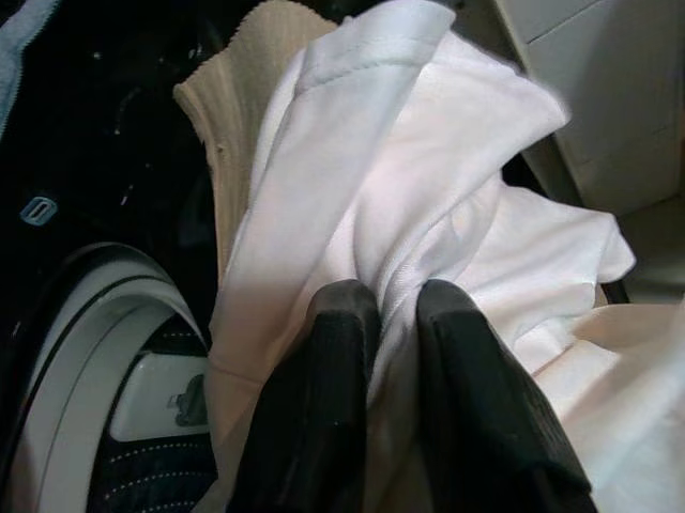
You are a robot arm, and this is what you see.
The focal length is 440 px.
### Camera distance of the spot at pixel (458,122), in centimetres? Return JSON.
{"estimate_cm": 11.5}

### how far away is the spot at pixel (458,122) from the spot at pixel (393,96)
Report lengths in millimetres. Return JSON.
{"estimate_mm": 23}

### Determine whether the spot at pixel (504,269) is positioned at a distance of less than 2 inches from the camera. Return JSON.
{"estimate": false}

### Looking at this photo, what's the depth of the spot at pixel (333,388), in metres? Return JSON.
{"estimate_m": 0.062}

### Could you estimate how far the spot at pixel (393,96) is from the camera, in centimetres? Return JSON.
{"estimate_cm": 10.2}

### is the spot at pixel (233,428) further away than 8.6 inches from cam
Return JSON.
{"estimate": false}

